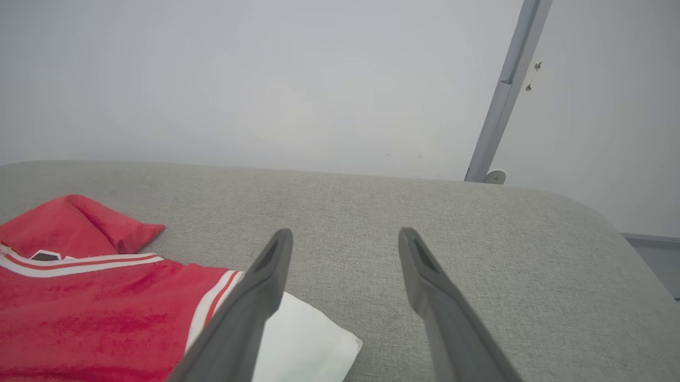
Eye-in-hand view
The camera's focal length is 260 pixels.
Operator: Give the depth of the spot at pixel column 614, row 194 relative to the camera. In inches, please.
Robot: The depth is 23.8 in.
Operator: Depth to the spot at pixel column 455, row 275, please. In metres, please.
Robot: Close to 0.252 m.
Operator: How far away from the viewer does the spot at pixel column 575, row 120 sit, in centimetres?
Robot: 51.6 cm.
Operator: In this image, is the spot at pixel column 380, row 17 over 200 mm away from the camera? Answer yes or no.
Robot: Yes.
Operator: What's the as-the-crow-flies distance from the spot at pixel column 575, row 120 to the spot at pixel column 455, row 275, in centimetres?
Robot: Close to 50.5 cm.
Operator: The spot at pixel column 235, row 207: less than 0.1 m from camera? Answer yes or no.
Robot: No.
